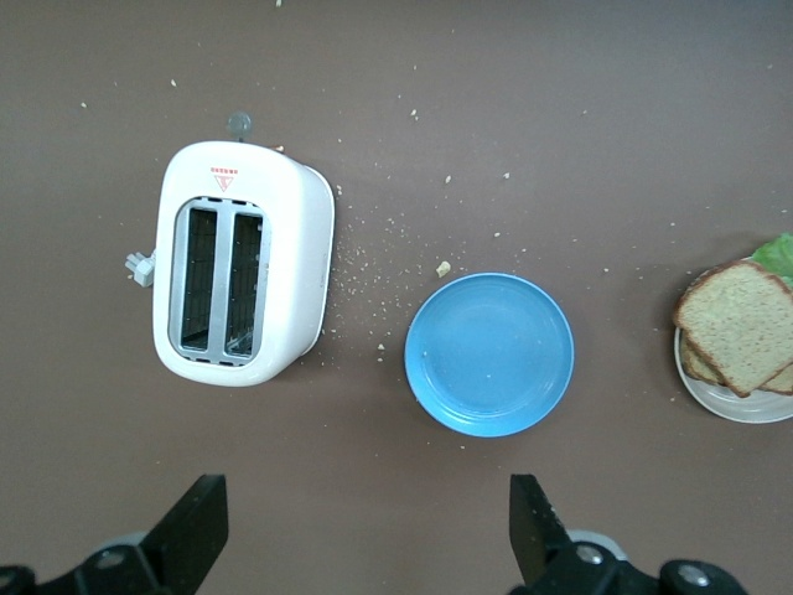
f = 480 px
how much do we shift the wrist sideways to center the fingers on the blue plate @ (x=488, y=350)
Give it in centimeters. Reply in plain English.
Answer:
To be in line with the blue plate @ (x=488, y=350), the fingertips should slide 11.6 cm to the right.
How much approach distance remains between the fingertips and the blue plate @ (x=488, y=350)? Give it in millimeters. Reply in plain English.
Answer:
In the pointing direction, the distance still to close between the jaws and the blue plate @ (x=488, y=350) is 418 mm.
